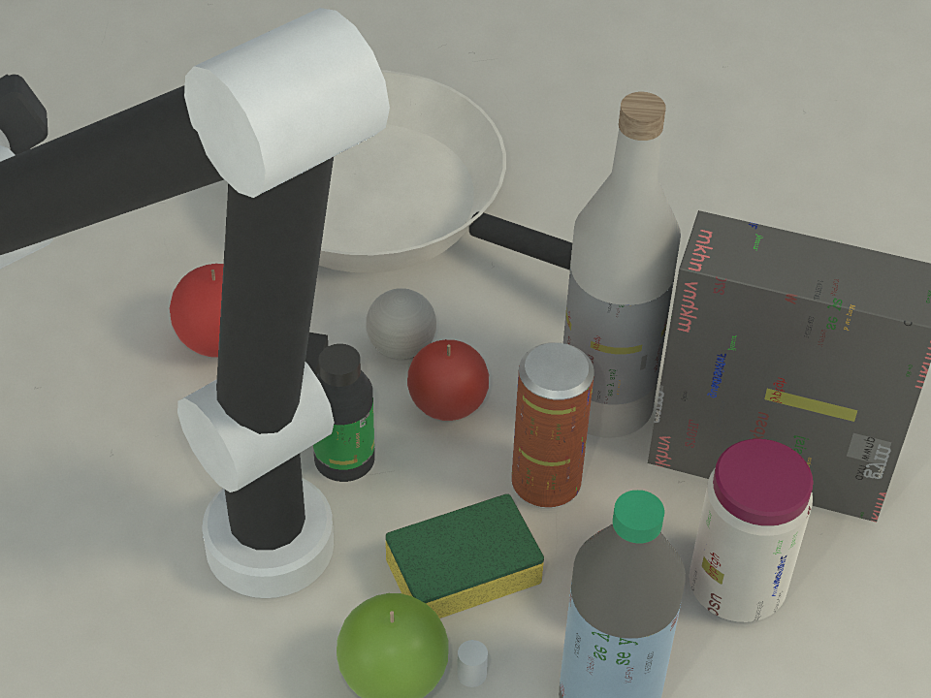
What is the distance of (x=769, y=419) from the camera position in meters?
1.22

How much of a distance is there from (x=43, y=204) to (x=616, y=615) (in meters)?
0.42

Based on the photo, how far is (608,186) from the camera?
116.5cm

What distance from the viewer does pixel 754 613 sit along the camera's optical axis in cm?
118.9

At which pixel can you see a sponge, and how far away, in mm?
(465, 556), 1198 mm

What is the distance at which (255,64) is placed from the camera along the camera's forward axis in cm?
82.5

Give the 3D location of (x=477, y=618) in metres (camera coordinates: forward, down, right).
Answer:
(1.202, 0.191, 0.009)

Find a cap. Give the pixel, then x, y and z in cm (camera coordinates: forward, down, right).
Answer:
(472, 663), at (114.5, 21.3, 0.5)

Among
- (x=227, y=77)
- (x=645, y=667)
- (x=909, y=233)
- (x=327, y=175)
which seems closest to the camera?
(x=227, y=77)

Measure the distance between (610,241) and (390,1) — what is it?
1.990 ft

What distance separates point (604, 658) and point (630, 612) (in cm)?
5.5

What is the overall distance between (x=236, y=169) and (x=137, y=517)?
0.47m

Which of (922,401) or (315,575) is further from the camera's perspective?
(922,401)

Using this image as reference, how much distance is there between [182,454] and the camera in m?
1.30

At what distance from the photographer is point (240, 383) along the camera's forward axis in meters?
1.04

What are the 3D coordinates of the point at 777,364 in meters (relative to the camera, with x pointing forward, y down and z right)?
(1.177, 0.011, 0.217)

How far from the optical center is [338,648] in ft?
3.71

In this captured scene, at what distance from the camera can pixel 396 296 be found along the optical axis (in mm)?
1335

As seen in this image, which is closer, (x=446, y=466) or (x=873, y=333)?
(x=873, y=333)
